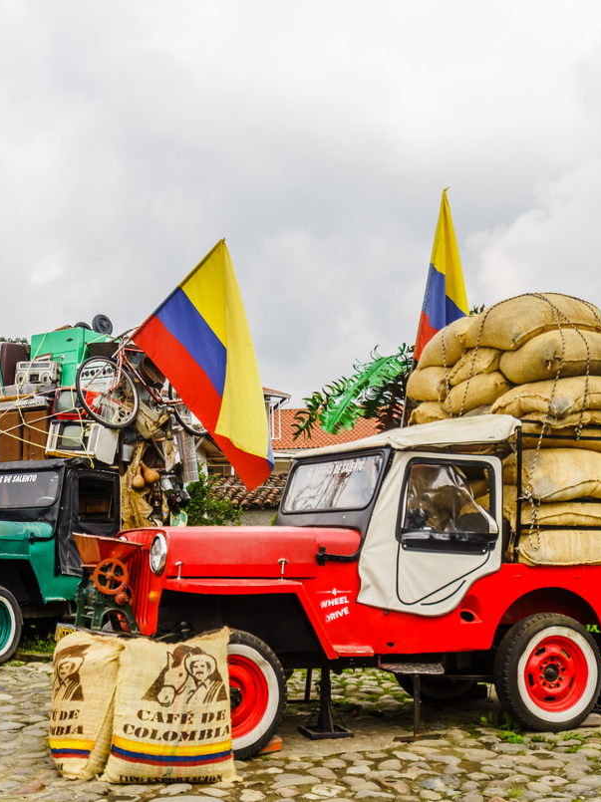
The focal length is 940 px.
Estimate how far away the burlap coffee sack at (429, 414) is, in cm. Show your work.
Edges: (409, 421), (448, 413)
Physical size ~ 33.0 cm
Size in pixels = sqrt((448 - 409)**2 + (421 - 413)**2) = 40 px
Depth = focal length * physical size / size in pixels = 940 * 33.0 / 40 = 775.5 cm
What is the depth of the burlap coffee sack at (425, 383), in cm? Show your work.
Edges: (405, 389), (447, 389)
Physical size ~ 34.3 cm
Size in pixels = 447 - 405 = 42 px
Depth = focal length * physical size / size in pixels = 940 * 34.3 / 42 = 767.7 cm
